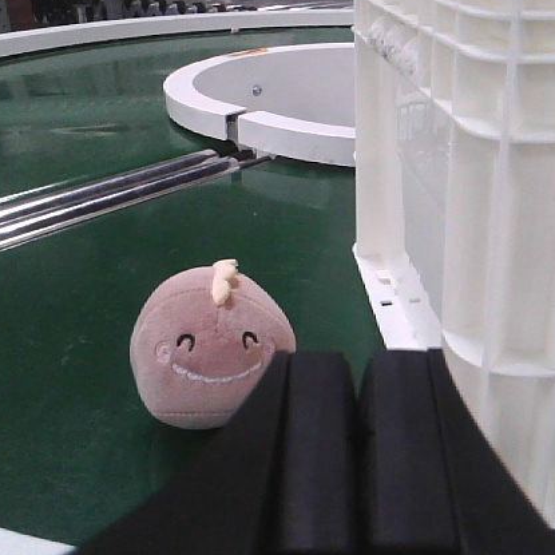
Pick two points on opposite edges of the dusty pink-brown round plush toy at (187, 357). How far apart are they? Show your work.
Actual size: about 7.7 cm
Opposite edges: (145, 403), (257, 285)
Apparent size = sqrt((257 - 145)^2 + (403 - 285)^2) = 163 px
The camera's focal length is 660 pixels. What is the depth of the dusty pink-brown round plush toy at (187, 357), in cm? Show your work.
Depth = focal length * actual size / apparent size = 660 * 7.7 / 163 = 31.2 cm
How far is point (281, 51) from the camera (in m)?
1.168
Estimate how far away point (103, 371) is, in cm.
38.6
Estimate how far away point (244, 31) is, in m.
1.618
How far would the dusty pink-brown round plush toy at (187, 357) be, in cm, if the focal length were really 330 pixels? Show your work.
Depth = focal length * actual size / apparent size = 330 * 7.7 / 163 = 15.6 cm
